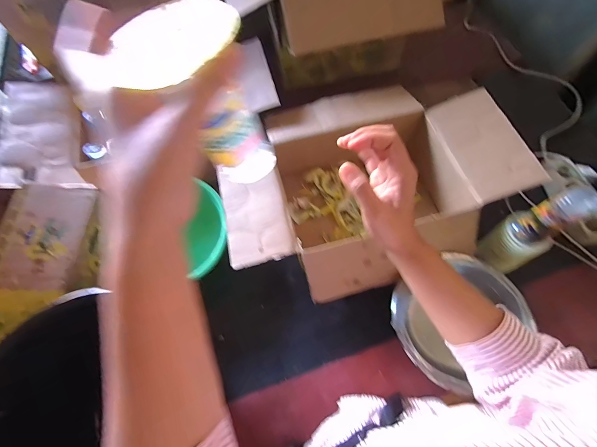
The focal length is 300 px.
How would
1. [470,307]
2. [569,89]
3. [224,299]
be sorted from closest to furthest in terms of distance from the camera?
1. [470,307]
2. [224,299]
3. [569,89]

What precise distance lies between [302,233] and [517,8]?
114.1cm

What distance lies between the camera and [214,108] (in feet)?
0.581

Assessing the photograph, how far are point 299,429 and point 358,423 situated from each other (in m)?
0.190

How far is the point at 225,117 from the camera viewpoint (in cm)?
18.9

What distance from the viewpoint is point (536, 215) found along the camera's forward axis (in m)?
0.479

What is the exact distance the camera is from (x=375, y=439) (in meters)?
0.335

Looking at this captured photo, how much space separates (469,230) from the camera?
0.550 meters

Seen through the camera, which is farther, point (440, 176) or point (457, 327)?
point (440, 176)

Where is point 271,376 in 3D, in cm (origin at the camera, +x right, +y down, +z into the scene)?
(-5.0, 28.3, 54.8)

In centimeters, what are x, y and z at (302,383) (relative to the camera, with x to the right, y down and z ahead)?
(0.6, 29.3, 54.1)

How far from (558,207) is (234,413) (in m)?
0.618

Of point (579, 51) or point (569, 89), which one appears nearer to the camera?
point (569, 89)

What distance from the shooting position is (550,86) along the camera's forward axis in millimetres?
808

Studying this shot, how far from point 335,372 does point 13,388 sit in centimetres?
47.4

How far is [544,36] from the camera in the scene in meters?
1.003

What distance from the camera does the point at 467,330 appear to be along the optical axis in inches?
11.62

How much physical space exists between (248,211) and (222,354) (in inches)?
10.80

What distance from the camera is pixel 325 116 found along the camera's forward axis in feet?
2.089

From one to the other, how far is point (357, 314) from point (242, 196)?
0.315 meters

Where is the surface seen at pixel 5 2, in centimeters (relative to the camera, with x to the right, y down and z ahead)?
(-65.5, -49.3, 66.0)

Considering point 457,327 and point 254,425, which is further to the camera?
point 254,425

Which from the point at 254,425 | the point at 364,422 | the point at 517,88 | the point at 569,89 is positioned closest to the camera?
the point at 364,422
